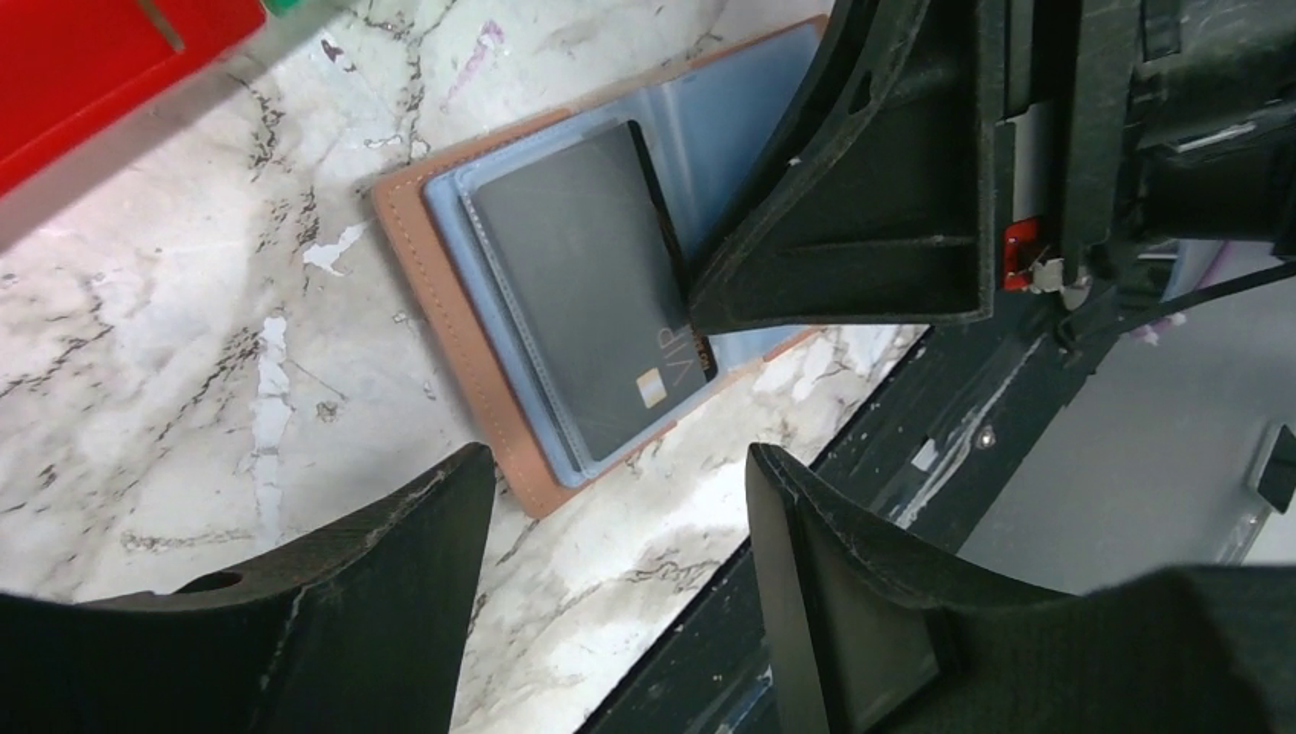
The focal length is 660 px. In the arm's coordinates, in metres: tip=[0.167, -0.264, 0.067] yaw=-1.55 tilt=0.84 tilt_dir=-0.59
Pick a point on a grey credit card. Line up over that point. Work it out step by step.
Grey credit card: pixel (573, 220)
Going straight down, the gripper lands at: (537, 412)
Offset right in the picture: about 0.012 m
Offset up in the picture: about 0.053 m
Picture right, in the arm's axes = (cos(yaw), sin(yaw)) = (cos(-1.55), sin(-1.55)) = (0.021, -1.000)
Picture up, in the arm's axes = (-sin(yaw), cos(yaw)) = (1.000, 0.021)
Move = offset right * picture right + offset up * picture up = 0.012 * (0.021, -1.000) + 0.053 * (1.000, 0.021) = (0.053, -0.011) m
Target = tip + move = (0.167, -0.264) + (0.053, -0.011) = (0.220, -0.275) m
Length of the move = sqrt(0.053^2 + (-0.011)^2) = 0.054 m
Already lined up (within 0.02 m)? 0.054 >= 0.02, so no
